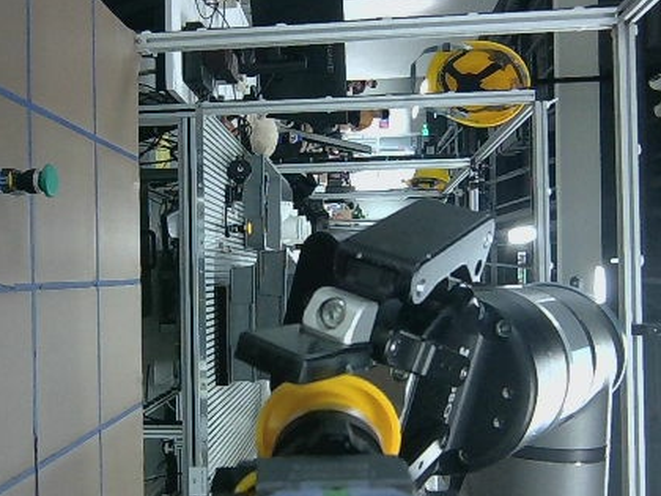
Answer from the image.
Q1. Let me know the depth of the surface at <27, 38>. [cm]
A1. Approx. 94 cm.

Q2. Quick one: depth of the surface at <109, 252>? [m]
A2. Approx. 1.23 m.

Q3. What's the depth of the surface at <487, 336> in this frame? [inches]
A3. Approx. 11 in.

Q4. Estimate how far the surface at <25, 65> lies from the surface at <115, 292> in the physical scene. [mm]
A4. Approx. 455 mm.

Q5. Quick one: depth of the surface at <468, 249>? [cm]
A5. Approx. 24 cm.

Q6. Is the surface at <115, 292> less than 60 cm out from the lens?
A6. No.

